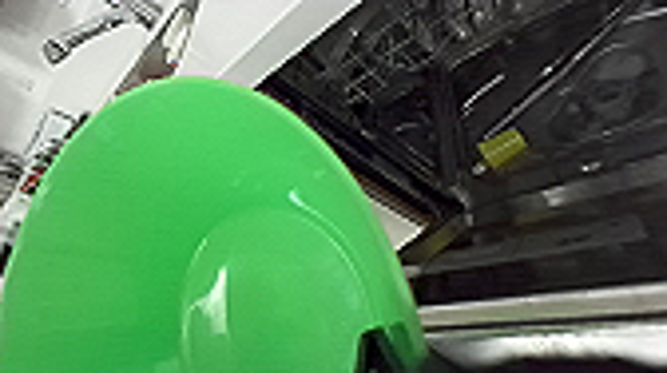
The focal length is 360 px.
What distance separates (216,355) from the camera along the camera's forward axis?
183 millimetres

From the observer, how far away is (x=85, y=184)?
174 millimetres

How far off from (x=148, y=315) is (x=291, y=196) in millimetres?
113

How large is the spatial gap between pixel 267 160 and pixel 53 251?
4.72 inches

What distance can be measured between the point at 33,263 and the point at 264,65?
0.945 ft

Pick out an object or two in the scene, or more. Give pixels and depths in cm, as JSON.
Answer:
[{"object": "green bowl", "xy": [204, 240], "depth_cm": 20.4}]

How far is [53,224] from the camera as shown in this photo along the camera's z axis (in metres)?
0.175

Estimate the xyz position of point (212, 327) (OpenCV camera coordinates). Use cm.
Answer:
(-6.3, 7.4, 18.8)

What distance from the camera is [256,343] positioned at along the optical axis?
0.178 m

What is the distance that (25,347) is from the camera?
0.530ft

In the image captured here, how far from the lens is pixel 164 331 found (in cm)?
19.6

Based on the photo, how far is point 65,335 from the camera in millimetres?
170

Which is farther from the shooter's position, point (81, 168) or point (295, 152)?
point (81, 168)

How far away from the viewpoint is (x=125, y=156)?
17.1 centimetres

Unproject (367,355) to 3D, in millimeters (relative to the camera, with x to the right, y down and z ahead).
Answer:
(10, 48, 101)

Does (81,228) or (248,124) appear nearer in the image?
(248,124)

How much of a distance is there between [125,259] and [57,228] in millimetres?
36
